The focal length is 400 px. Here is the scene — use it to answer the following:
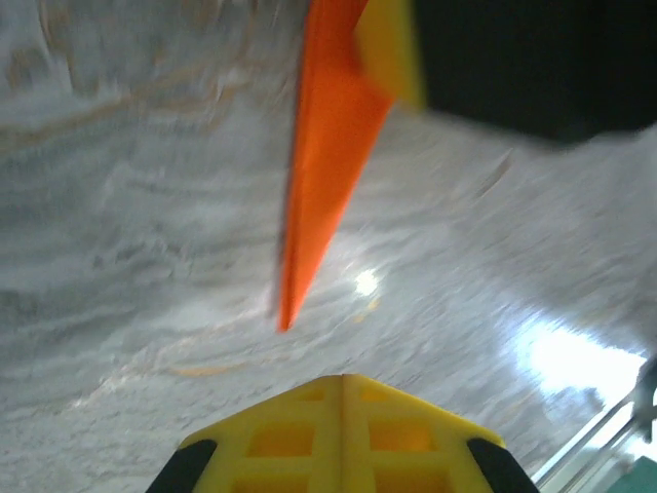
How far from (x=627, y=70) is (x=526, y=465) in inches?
9.51

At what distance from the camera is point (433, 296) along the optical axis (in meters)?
0.169

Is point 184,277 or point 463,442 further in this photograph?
point 184,277

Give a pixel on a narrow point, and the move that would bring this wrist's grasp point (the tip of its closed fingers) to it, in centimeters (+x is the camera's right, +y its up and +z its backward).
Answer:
(323,154), offset (-0.4, 6.4, -3.5)

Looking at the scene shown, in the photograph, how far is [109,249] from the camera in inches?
4.12

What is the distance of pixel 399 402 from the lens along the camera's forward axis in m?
0.075

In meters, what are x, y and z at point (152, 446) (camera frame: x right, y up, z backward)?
(-0.056, -0.061, -0.122)

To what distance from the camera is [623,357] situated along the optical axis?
27.6cm

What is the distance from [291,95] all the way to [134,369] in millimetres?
92

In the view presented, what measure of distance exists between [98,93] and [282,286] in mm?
73

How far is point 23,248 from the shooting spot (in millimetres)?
95

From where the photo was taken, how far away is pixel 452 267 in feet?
0.558

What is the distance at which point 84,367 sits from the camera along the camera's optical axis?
10.8cm

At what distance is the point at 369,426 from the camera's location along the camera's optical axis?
0.224ft

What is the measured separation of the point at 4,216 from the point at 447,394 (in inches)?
6.99

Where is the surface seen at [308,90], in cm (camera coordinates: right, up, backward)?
(-0.8, 4.7, -12.0)

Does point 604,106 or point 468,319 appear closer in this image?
point 604,106

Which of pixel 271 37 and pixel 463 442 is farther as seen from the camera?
pixel 271 37
